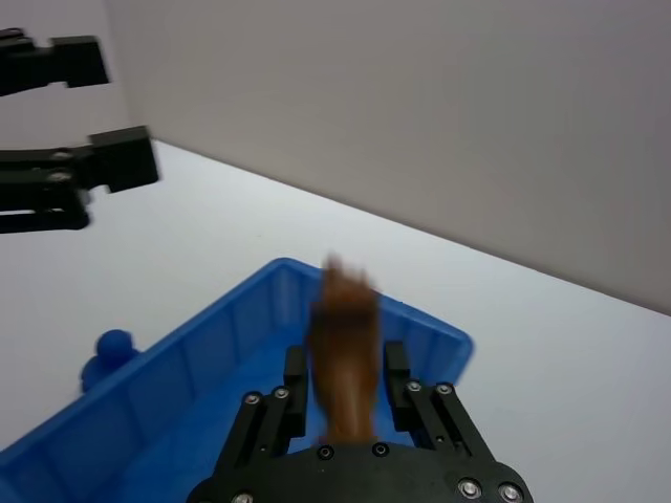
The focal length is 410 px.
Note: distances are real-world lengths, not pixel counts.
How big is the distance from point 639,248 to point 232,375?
41.9 cm

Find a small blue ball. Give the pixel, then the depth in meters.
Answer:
(111, 346), 0.317 meters

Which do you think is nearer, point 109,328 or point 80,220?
point 80,220

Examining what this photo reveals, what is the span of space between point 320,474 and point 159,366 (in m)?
0.199

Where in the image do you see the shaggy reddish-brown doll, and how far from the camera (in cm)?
[344, 335], 16.3 cm

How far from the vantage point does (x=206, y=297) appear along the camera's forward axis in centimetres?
43.0

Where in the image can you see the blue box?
(198, 342)

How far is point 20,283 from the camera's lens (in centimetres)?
43.8

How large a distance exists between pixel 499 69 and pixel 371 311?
0.366 meters

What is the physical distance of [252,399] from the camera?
144mm

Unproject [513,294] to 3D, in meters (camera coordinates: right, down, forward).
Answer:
(0.194, 0.047, 0.447)

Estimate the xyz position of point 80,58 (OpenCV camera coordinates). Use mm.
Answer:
(-109, -83, 175)

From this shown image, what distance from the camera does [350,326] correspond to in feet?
0.540

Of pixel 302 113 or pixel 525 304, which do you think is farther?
pixel 302 113

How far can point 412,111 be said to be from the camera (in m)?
0.496

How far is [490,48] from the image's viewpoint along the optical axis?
41.8cm

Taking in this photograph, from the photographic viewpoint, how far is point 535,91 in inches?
16.23

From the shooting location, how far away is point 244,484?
10.7 centimetres

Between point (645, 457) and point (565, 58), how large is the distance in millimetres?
345

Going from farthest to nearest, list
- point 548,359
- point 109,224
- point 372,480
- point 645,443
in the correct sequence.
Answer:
point 109,224, point 548,359, point 645,443, point 372,480
